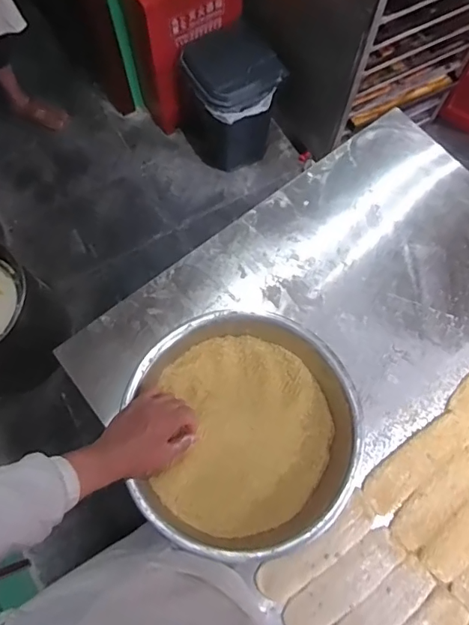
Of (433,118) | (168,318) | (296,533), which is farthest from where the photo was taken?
(433,118)

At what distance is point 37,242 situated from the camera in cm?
177.3

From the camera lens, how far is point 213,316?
0.713 meters

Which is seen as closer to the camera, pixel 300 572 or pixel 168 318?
pixel 300 572

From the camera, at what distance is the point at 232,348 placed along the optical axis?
0.746 m

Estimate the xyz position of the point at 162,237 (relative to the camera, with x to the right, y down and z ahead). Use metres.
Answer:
(-0.267, -0.278, 1.761)

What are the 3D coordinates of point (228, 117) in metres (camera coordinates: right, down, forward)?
(-0.021, -0.630, 1.538)

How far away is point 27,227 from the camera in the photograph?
1.814 meters

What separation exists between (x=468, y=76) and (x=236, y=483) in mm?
1687

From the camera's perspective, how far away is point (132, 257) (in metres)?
1.737

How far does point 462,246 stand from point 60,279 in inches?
51.82

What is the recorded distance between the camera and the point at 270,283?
835 millimetres

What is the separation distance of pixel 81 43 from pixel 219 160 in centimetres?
67.2

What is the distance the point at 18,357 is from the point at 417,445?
129.0cm

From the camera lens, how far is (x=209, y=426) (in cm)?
72.3

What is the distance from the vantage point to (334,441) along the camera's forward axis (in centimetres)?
70.7

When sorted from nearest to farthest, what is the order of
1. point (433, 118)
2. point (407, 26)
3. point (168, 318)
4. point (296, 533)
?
1. point (296, 533)
2. point (168, 318)
3. point (407, 26)
4. point (433, 118)

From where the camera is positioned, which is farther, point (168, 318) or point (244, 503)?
point (168, 318)

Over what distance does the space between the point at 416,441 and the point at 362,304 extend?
23.7 centimetres

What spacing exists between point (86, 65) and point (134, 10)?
39.4cm

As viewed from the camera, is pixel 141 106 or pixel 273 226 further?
pixel 141 106

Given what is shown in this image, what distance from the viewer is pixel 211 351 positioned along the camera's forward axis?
0.740m

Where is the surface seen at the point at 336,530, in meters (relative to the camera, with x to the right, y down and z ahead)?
(0.148, 0.319, 0.695)
